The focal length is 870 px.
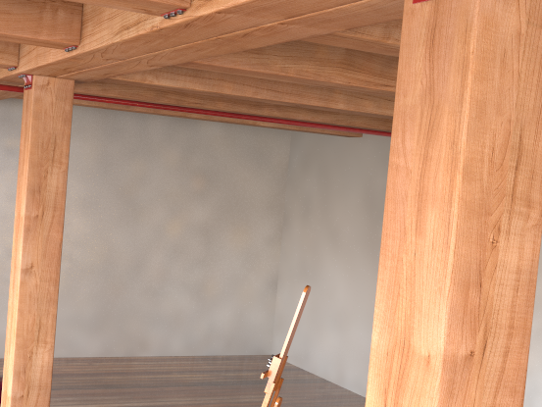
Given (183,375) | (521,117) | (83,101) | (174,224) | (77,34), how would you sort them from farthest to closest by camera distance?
1. (174,224)
2. (183,375)
3. (83,101)
4. (77,34)
5. (521,117)

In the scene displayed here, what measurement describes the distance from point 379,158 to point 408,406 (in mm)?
8421

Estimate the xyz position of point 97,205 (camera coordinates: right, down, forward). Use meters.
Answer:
(-2.24, 0.02, 11.07)

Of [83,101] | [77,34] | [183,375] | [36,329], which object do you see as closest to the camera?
[77,34]

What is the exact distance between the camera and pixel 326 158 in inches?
455

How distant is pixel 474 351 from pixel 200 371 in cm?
907

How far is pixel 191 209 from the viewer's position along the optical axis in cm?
1172

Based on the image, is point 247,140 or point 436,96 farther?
point 247,140

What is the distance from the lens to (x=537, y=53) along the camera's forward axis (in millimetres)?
2232

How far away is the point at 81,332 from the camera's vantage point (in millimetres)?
11078

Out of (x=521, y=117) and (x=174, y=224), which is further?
(x=174, y=224)

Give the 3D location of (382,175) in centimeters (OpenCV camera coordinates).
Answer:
(132, -34, 1047)

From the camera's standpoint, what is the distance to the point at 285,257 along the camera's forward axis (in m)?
12.3

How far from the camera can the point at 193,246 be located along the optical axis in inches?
464

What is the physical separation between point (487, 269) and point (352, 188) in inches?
347

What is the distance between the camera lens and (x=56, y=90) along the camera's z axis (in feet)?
19.8

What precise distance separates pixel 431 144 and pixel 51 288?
4415 millimetres

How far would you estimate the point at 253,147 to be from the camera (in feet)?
39.8

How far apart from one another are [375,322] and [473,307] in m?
0.30

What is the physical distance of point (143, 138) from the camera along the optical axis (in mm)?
11323

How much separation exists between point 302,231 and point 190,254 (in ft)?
5.13

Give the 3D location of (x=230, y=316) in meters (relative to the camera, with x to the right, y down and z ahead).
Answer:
(-0.57, 1.58, 12.13)

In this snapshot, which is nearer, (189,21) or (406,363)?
(406,363)
